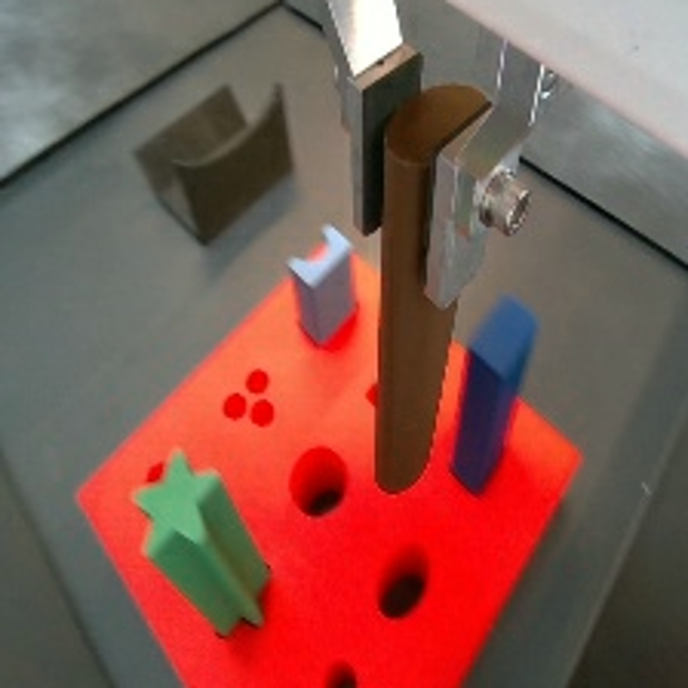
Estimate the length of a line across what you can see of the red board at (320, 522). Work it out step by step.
Actual size ≈ 23.2 cm
Opposite edges: (172, 394), (473, 656)
Apparent size = √((473 - 172)² + (656 - 394)²) = 399 px
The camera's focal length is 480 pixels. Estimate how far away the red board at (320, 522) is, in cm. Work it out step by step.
Distance = focal length · actual size / apparent size = 480 · 23.2 / 399 = 27.9 cm
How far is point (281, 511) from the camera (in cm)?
29.6
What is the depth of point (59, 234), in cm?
48.3
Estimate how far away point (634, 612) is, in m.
0.280
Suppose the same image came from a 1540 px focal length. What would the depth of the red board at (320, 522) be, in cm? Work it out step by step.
Distance = focal length · actual size / apparent size = 1540 · 23.2 / 399 = 89.5 cm
